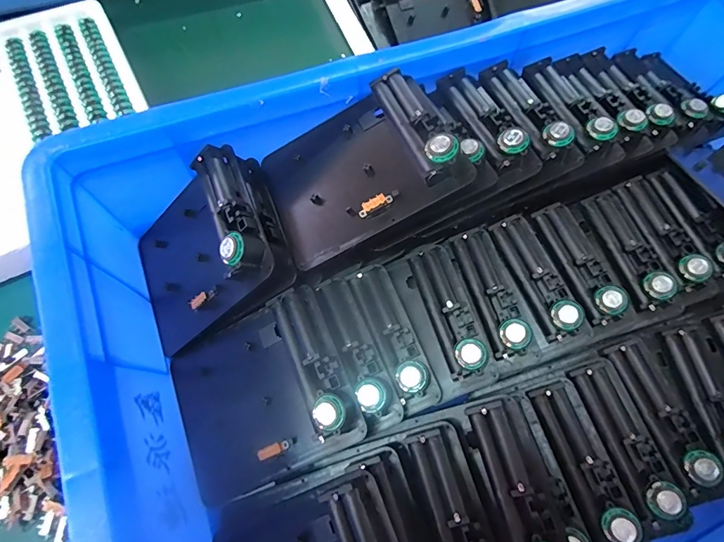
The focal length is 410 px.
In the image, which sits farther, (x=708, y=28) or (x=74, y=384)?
(x=708, y=28)

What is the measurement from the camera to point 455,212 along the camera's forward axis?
0.289 metres

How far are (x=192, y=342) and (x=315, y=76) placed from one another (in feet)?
0.699

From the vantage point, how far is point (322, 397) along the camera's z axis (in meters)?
0.250

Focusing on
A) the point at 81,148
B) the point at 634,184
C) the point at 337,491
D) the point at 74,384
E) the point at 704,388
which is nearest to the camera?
the point at 74,384

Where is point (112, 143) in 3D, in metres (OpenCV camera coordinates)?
(-0.161, -0.082, 0.263)

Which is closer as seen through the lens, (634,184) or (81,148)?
(81,148)

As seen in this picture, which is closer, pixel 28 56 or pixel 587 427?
pixel 587 427

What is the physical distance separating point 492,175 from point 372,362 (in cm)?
15.1

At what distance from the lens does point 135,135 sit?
0.871 feet

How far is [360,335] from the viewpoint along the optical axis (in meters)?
0.287

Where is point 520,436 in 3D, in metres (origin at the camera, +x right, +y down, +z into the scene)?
(0.098, 0.102, 0.252)

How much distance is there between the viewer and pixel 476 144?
0.888 ft

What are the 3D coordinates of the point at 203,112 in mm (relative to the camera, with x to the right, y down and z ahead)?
(-105, -105, 271)

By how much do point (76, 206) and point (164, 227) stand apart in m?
0.077

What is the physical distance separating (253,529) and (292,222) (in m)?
0.205

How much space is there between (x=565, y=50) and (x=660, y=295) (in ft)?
0.725

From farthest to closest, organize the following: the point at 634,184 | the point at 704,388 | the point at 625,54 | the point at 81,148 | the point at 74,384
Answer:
the point at 625,54 > the point at 634,184 > the point at 704,388 > the point at 81,148 > the point at 74,384

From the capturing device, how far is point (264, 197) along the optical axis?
1.002 ft

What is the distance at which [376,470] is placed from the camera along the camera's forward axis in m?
0.243

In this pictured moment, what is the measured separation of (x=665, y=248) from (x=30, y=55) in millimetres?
629

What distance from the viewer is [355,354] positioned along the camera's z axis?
0.276m

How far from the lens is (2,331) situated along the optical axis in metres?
0.326
